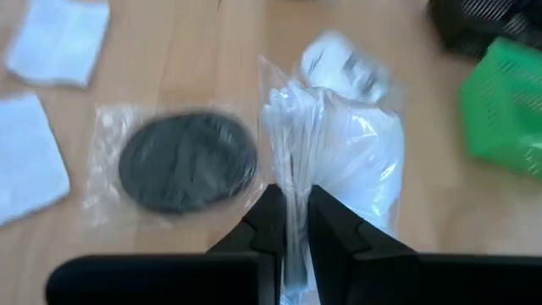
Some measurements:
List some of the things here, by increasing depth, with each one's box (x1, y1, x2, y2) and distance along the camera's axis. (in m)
white cloth: [0, 94, 70, 225], 0.179 m
black round disc: [119, 113, 257, 214], 0.197 m
white cloth: [6, 0, 109, 87], 0.224 m
green plastic basket: [461, 39, 542, 179], 0.242 m

